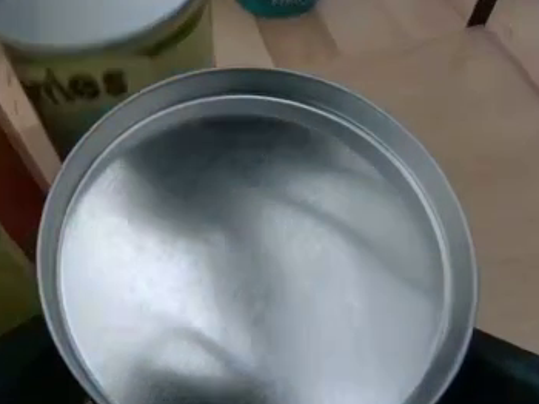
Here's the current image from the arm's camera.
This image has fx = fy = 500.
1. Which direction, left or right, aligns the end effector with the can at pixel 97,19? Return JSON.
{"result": "left"}
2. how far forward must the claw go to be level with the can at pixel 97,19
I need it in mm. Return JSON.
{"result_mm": 47}
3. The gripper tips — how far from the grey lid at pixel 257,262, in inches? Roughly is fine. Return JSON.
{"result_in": 1}
